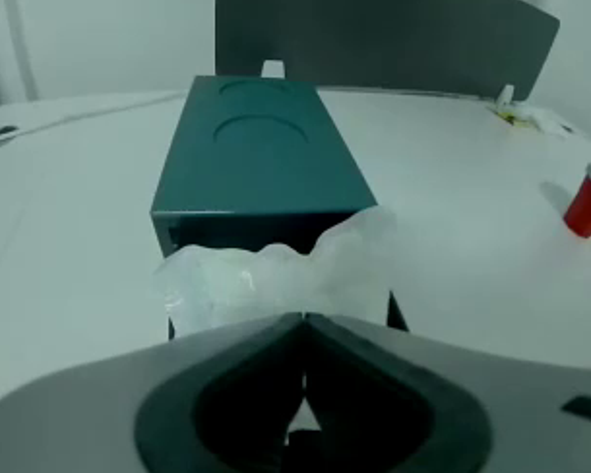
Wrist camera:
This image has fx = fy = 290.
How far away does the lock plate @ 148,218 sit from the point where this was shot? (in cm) no lock plate in this image
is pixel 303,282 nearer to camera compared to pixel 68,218 yes
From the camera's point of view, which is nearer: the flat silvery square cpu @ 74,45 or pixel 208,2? flat silvery square cpu not visible
